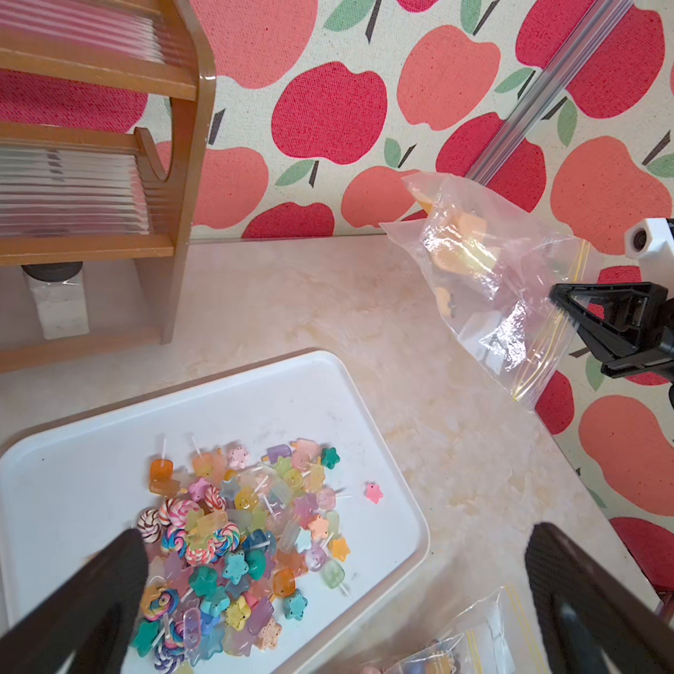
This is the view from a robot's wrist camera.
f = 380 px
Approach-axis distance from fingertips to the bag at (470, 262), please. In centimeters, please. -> It's 28.4 centimeters.
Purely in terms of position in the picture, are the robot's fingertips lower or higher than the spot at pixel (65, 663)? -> The robot's fingertips are higher in the picture.
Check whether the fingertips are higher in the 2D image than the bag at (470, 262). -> No.
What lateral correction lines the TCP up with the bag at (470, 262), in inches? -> I'd say 5.2 inches right.
